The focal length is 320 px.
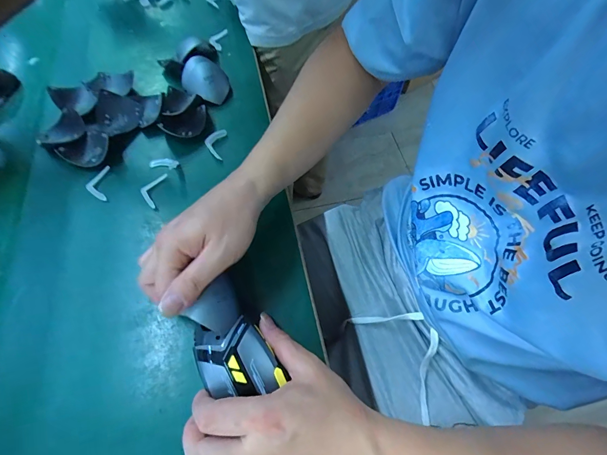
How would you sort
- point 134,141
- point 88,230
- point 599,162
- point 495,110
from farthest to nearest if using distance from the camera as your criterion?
point 134,141 > point 88,230 > point 495,110 > point 599,162

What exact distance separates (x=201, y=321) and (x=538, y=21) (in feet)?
1.056

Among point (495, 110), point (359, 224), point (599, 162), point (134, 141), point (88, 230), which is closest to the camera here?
point (599, 162)

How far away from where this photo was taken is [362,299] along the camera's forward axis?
457mm

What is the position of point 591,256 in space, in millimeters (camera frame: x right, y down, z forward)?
(184, 18, 204)

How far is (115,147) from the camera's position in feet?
1.330

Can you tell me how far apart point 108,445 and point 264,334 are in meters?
0.156

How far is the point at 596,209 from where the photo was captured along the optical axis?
21.6cm

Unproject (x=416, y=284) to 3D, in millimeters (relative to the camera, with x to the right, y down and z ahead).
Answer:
(136, 69, 384)

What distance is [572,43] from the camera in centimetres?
19.5

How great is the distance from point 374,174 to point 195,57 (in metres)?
0.914

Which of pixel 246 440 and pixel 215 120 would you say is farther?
pixel 215 120

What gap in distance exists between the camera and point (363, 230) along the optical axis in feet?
1.598

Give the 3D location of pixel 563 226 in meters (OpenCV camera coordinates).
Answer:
(0.193, -0.001, 0.238)

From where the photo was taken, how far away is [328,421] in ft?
0.760

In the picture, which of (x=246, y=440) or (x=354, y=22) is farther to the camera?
(x=354, y=22)

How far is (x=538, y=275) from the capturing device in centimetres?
24.4

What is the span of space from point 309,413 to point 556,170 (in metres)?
0.253

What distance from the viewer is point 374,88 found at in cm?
35.6

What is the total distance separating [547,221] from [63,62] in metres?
0.705

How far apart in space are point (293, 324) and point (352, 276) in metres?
0.176

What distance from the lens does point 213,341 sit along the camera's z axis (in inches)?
10.81

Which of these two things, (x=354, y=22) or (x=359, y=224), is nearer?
(x=354, y=22)
